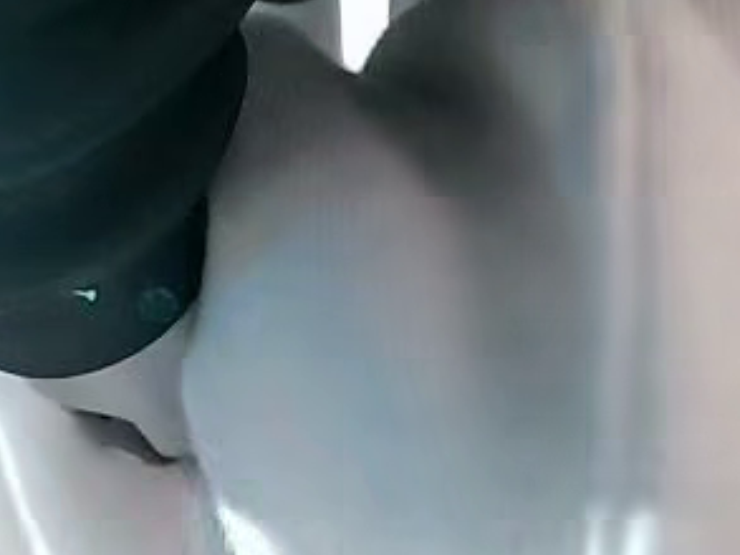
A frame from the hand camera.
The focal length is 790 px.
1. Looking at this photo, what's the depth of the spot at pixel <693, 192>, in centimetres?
The camera is 7.6 cm from the spot at pixel <693, 192>.
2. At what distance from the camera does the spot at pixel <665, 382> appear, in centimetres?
Around 7.4 cm.
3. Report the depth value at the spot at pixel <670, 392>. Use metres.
I'd estimate 0.073 m.
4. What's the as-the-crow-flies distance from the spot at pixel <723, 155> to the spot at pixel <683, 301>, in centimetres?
I get 1.4 cm.
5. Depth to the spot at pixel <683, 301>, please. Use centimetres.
7.4 cm or so.
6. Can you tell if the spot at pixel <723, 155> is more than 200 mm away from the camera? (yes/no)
no
